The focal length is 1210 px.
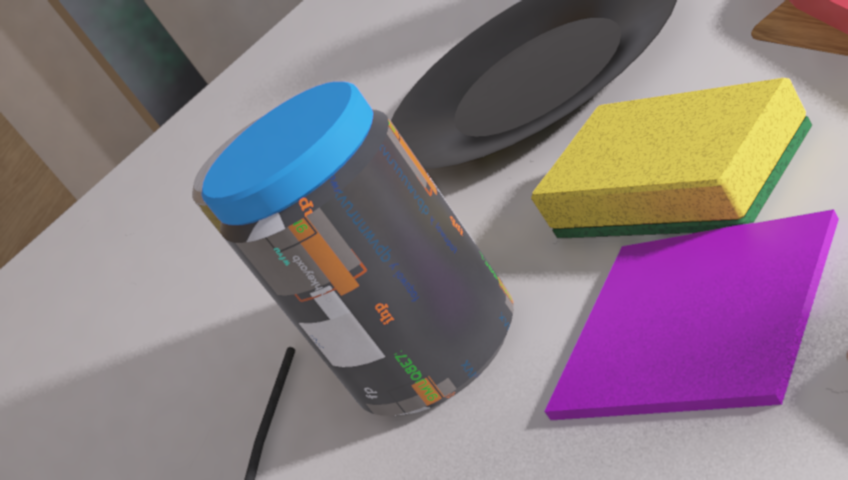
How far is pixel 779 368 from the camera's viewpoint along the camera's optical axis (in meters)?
0.42

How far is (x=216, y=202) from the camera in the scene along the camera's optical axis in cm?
49.2

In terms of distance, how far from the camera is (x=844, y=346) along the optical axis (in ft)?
1.38

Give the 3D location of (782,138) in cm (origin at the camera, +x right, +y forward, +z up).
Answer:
(15.5, 52.1, 4.4)

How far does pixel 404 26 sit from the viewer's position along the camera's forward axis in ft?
3.23

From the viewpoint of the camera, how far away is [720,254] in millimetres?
493

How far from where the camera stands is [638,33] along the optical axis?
691mm

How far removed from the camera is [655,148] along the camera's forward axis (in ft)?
1.78

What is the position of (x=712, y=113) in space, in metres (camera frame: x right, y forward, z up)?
(0.128, 0.538, 0.056)

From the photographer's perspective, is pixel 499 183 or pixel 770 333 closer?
pixel 770 333

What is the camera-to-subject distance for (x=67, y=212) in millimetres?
1114

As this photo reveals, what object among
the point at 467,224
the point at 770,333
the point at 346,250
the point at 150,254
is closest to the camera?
the point at 770,333

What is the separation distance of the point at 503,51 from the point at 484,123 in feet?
0.29

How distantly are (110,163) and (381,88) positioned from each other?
3354 mm

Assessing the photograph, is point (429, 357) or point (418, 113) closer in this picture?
point (429, 357)

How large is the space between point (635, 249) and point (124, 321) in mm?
418

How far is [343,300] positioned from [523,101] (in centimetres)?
26.7
